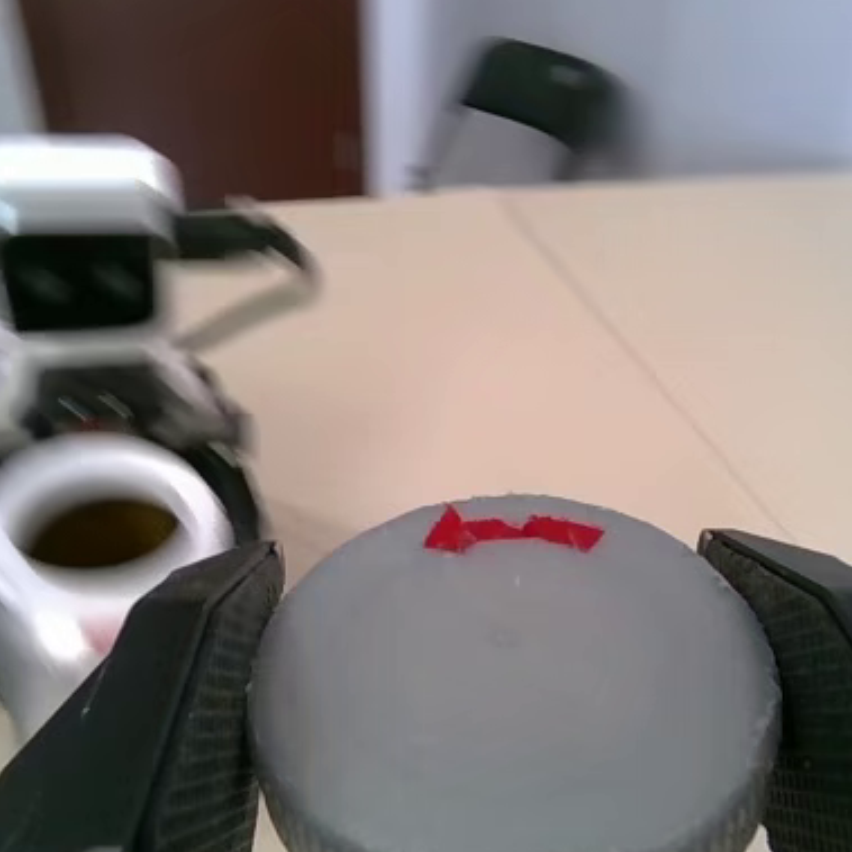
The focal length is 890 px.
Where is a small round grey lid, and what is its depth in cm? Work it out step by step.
Position in the image: (513, 733)
Edges: (252, 727), (776, 727)
Size in pixels = 776 − 252 = 524 px
Actual size ≈ 4.6 cm
Depth = focal length × actual size ÷ size in pixels = 890 × 4.6 ÷ 524 = 7.8 cm
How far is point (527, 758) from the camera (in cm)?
7.5
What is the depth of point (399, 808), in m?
0.071
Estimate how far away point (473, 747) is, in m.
0.076
